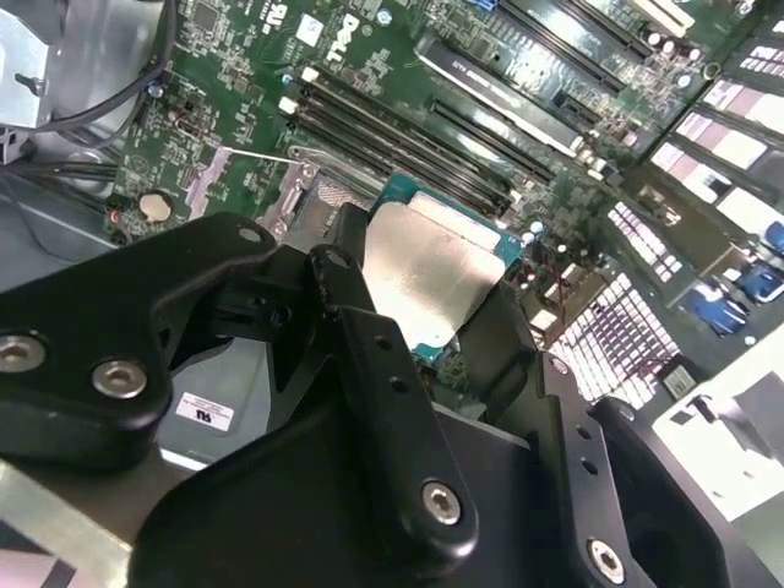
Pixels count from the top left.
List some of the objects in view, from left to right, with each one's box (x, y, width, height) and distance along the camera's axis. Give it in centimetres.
1. black cable: [0, 162, 118, 19]; 32.6 cm
2. black cable: [7, 0, 171, 134]; 25.5 cm
3. black cable: [17, 175, 90, 42]; 34.2 cm
4. black cable: [58, 93, 88, 56]; 31.6 cm
5. green computer motherboard: [109, 0, 633, 239]; 22.3 cm
6. black RAM module: [499, 0, 127, 96]; 26.4 cm

